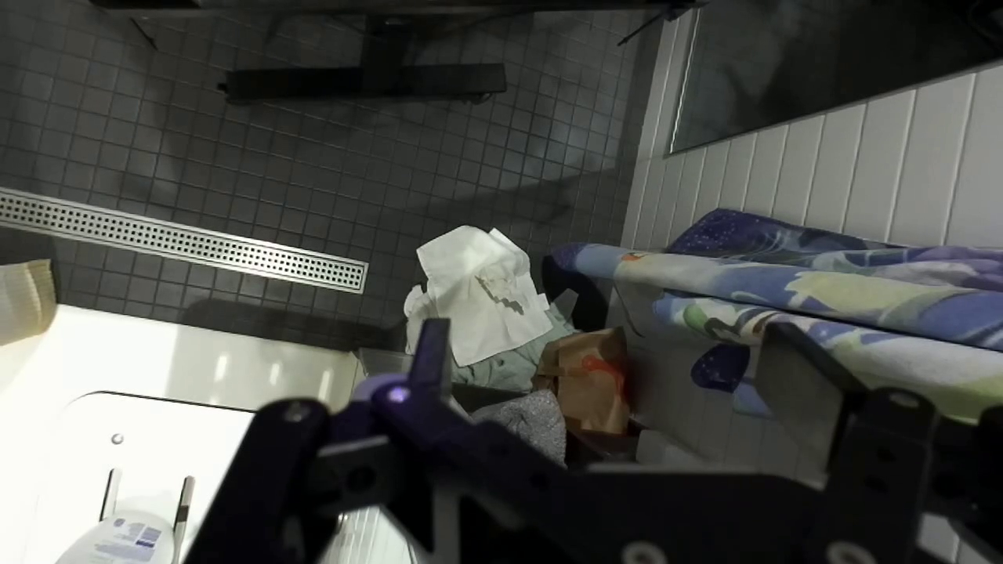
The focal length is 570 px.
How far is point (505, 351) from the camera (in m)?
1.242
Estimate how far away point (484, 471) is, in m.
0.086
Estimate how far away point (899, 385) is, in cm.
53.7
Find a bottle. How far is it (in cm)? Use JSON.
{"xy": [125, 540], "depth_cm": 68.3}
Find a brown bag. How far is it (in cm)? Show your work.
Pixel: (588, 376)
Edges: (534, 386), (626, 381)
Span in pixels = sqrt((626 - 534)^2 + (386 - 381)^2) = 92 px
Actual span ≈ 20.1 cm
Depth = focal length * actual span / span in pixels = 570 * 20.1 / 92 = 124.5 cm
